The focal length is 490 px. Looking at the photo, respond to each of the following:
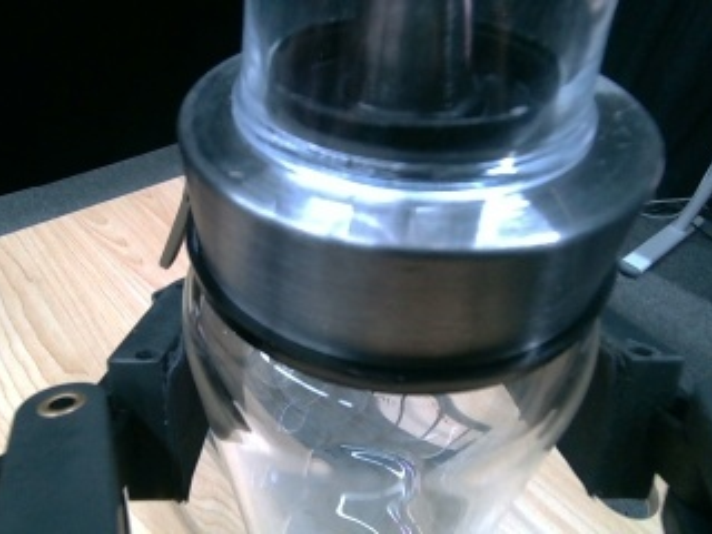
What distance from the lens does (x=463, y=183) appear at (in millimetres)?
52

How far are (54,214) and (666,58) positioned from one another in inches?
82.18

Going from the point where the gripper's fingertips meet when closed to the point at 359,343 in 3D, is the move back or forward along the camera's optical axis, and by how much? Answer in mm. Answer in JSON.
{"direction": "back", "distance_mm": 57}

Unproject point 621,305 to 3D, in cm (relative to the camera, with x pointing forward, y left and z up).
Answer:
(147.8, -77.8, -11.4)

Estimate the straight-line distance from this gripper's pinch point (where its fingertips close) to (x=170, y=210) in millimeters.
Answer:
488

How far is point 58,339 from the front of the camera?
1.282ft

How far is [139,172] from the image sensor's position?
5.375 ft

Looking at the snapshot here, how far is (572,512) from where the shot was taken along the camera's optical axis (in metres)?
0.343

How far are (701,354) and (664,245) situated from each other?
439 millimetres

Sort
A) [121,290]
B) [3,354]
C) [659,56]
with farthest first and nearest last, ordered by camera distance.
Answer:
1. [659,56]
2. [121,290]
3. [3,354]

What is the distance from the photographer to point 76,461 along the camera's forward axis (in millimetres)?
52

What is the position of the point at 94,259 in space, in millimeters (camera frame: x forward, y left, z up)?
(469, 264, 8)

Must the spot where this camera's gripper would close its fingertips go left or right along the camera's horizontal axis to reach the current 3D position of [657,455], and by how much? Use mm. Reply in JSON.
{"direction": "right", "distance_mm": 44}

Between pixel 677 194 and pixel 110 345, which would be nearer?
pixel 110 345

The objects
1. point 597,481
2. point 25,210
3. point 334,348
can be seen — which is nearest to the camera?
point 334,348

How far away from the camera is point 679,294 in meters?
1.547

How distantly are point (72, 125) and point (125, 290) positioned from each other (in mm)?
1216

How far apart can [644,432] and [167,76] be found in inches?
66.55

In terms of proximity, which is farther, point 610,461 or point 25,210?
point 25,210

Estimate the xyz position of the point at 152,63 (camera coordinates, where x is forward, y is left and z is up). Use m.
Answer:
(1.444, 0.629, 0.630)

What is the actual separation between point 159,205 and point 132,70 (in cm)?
110.9

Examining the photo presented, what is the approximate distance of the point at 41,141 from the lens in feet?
4.393

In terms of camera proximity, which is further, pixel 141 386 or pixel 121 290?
pixel 121 290

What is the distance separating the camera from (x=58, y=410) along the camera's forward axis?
0.061 meters

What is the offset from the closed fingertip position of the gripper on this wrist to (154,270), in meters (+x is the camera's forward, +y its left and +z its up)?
(0.354, 0.200, 0.003)

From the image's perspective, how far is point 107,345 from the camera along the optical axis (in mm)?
392

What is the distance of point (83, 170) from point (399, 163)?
1.693m
